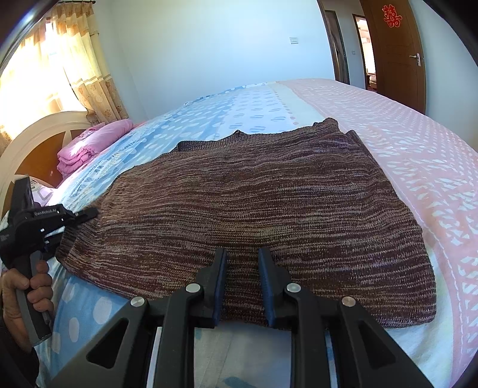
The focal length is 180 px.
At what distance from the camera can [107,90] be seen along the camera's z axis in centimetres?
122.6

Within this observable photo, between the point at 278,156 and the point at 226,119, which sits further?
the point at 226,119

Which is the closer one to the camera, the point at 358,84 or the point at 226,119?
the point at 226,119

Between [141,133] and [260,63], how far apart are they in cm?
170.6

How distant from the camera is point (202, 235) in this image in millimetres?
133

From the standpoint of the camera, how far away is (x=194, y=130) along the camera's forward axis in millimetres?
415

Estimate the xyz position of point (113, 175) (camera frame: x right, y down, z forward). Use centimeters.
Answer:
(-31.4, -7.4, 37.2)

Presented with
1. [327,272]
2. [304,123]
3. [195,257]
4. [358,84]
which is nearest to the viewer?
[327,272]

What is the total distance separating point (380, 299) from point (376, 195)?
0.081m

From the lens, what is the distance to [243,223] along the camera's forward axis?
0.439 ft

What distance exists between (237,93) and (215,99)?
0.159 metres

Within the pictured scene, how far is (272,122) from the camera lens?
320 mm

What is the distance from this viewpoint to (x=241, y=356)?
77mm

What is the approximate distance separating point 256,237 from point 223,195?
0.186 ft

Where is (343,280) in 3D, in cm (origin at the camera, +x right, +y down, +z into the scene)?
(5.7, 4.1, 8.5)

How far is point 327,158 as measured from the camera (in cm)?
16.5

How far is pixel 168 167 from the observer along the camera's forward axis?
0.233 meters

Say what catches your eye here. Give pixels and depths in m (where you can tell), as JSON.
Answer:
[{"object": "folded pink blanket", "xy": [87, 143]}, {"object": "blue dotted sheet", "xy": [239, 111], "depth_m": 0.447}, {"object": "pink patterned sheet", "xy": [419, 155]}, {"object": "brown door", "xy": [397, 54]}, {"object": "brown marled knit sweater", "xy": [269, 191], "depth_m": 0.151}, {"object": "white headboard", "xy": [39, 125]}]
